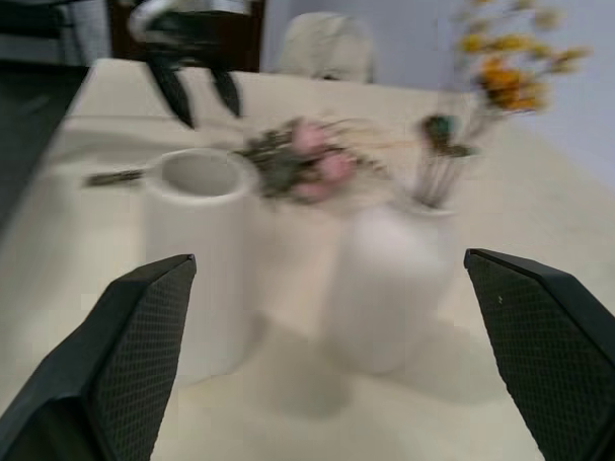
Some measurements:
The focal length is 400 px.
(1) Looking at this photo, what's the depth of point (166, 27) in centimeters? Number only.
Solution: 33.2
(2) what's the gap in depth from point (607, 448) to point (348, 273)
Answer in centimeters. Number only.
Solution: 20.4
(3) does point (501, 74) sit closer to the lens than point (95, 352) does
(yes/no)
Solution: no
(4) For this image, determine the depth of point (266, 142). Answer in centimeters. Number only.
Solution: 44.3
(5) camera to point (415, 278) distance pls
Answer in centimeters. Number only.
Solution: 24.1
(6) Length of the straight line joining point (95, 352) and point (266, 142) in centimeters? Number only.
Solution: 40.1
